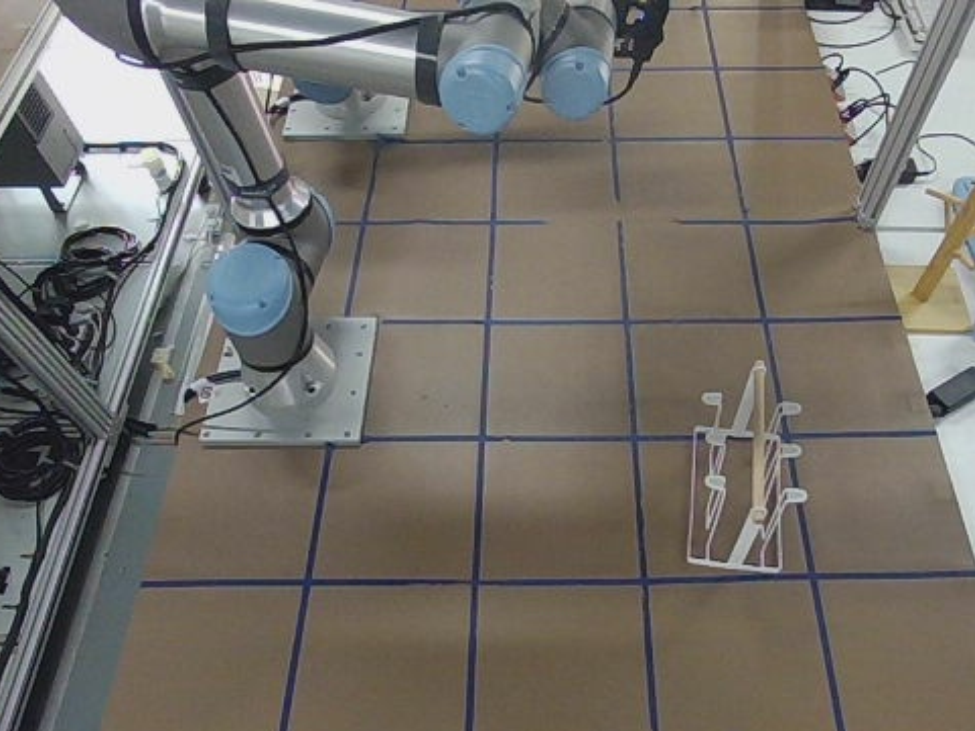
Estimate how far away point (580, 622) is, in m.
1.034
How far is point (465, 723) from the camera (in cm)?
96.8
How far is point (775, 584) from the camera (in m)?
1.056
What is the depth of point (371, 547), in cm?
109.2
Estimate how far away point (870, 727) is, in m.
0.957
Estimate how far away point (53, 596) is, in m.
1.764
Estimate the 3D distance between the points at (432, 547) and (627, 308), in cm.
54.9
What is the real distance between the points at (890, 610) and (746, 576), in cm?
19.9
